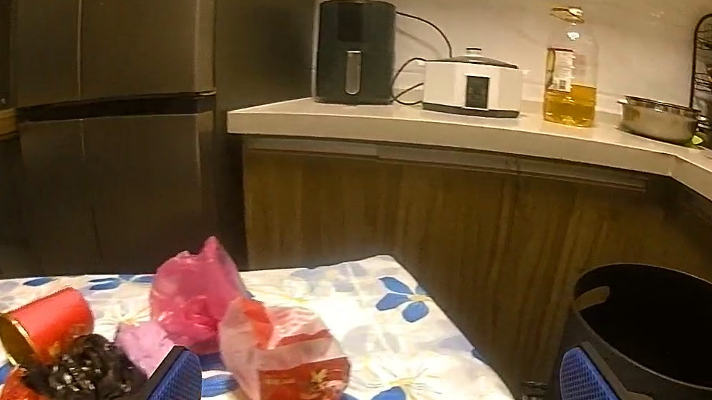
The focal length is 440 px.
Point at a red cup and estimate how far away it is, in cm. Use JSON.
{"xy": [37, 329], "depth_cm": 27.3}
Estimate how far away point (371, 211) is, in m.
0.940
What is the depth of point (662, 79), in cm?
117.6
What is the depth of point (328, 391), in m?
0.295
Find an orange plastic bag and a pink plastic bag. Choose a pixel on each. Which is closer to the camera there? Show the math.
Orange plastic bag: pixel (282, 354), depth ≈ 27.0 cm
Pink plastic bag: pixel (196, 287), depth ≈ 33.0 cm
Compare the depths: 27.0 < 33.0
Closer to the camera: orange plastic bag
